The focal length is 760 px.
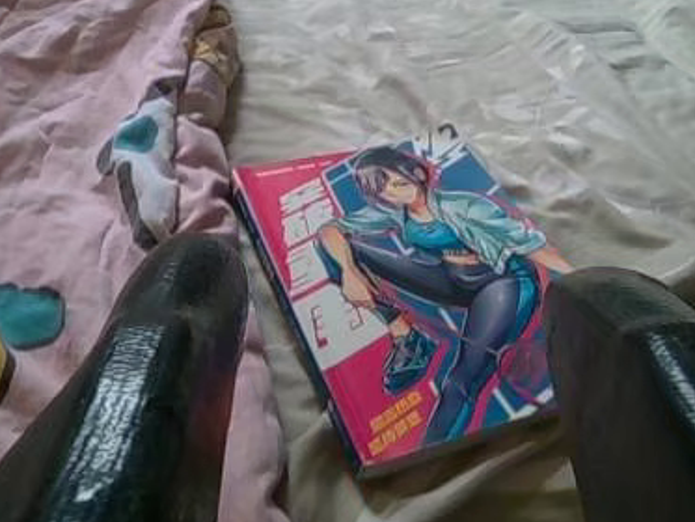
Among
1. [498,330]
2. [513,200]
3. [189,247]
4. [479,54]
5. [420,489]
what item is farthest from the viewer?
[479,54]

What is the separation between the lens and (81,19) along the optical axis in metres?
0.517

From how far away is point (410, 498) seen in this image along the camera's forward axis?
0.331 m

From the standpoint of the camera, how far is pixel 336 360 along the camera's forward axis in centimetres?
36.6

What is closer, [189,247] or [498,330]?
[189,247]

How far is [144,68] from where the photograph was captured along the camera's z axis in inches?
19.09

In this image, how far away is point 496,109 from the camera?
56.7cm

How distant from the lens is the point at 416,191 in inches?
18.33

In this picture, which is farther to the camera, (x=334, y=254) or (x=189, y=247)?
(x=334, y=254)

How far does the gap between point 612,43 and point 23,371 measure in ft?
1.847

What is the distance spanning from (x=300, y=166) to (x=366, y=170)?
0.137 feet

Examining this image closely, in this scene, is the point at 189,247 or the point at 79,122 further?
the point at 79,122

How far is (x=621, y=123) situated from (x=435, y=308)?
0.269 metres

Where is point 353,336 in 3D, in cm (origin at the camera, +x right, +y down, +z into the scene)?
(0.3, 3.8, 37.8)

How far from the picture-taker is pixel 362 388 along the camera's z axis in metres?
0.356

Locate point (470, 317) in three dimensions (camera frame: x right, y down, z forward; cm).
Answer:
(6.4, 3.0, 39.1)

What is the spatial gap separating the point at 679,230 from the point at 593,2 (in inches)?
13.68

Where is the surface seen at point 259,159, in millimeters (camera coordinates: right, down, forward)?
(-58, -67, 493)

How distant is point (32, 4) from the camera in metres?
0.546

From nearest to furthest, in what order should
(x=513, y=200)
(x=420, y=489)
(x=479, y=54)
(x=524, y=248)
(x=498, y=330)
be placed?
(x=420, y=489) → (x=498, y=330) → (x=524, y=248) → (x=513, y=200) → (x=479, y=54)

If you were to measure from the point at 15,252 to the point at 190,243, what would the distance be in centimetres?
32.3

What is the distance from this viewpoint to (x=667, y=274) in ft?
1.398

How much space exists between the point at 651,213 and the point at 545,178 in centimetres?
7.2
